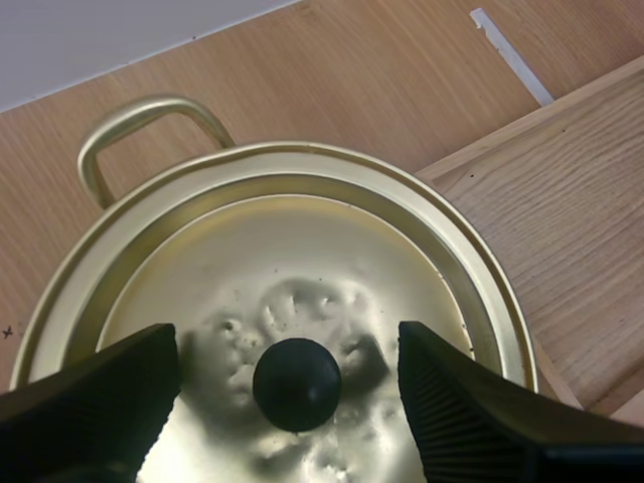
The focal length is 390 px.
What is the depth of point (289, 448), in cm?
12.1
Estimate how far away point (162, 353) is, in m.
0.108
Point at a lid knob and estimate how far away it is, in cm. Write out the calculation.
Position in the image: (297, 382)
Edges: (297, 338), (297, 432)
Apparent size = 432 − 338 = 94 px
True size ≈ 2.7 cm
Distance = focal length × true size ÷ apparent size = 390 × 2.7 ÷ 94 = 11.2 cm
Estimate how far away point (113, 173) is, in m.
0.218
